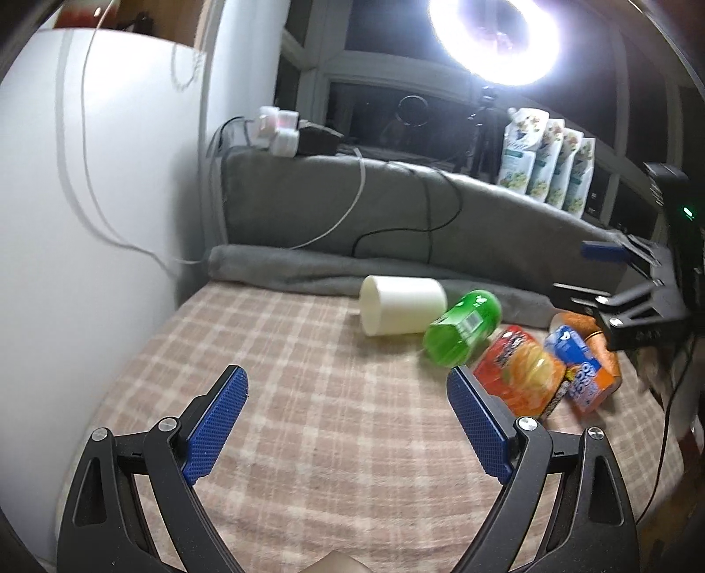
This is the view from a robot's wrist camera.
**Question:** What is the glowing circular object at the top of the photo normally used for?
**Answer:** It is normally used to give bright, even lighting for photos or video.

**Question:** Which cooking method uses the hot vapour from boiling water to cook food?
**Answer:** Steaming

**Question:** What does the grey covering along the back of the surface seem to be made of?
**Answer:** Soft fabric

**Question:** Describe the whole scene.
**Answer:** A surface with a checked pattern holds a white cylinder, a shiny green item and some colourful printed items. Black gripper fingers with blue pads reach in from the bottom, and another robot arm is on the right. Behind them are grey material, dark windows, a row of pouches and a bright light.

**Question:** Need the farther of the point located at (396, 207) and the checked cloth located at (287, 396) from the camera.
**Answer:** The point located at (396, 207).

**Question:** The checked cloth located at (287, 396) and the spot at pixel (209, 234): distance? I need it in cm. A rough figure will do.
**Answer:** 34 centimeters.

